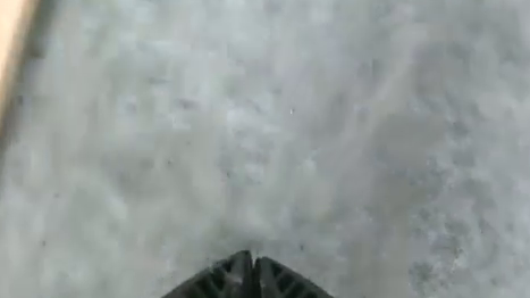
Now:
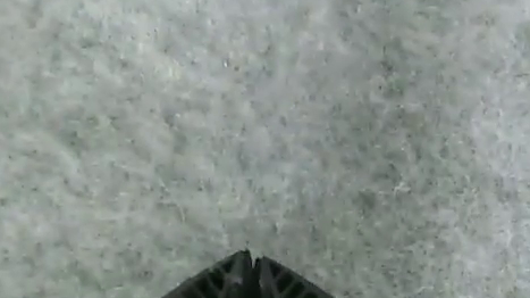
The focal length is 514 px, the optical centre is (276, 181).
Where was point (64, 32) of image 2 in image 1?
[124, 63]
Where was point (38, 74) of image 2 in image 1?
[92, 107]
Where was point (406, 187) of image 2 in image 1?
[468, 258]
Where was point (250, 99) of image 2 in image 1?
[311, 150]
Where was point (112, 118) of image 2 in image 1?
[167, 160]
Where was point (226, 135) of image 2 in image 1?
[282, 187]
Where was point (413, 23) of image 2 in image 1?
[493, 82]
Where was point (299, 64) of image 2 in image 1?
[366, 116]
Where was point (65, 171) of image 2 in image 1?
[112, 211]
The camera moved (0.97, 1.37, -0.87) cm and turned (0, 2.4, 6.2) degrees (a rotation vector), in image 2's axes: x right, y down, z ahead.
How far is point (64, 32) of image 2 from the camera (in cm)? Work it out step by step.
In image 1: (124, 63)
Lens distortion: small
Corrected for the turn = (124, 63) rotated by (0, -2.4, -6.2) degrees = (88, 80)
Parallax in y = 80 - 32 = 48 px
Pixels from centre = 80 - 181 = -101 px
Depth = (focal length * move down - pixels from centre * move ahead) / parallax = (514 * 1.37 - (-101) * (-0.87)) / 48 = (704.18 - 87.87) / 48 = 616.31 / 48 = 12.8 cm
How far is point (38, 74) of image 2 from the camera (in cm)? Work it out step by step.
In image 1: (92, 107)
Lens distortion: small
Corrected for the turn = (92, 107) rotated by (0, -2.4, -6.2) degrees = (60, 128)
Parallax in y = 128 - 74 = 54 px
Pixels from centre = 128 - 181 = -53 px
Depth = (focal length * move down - pixels from centre * move ahead) / parallax = (514 * 1.37 - (-53) * (-0.87)) / 54 = (704.18 - 46.11) / 54 = 658.07 / 54 = 12.2 cm
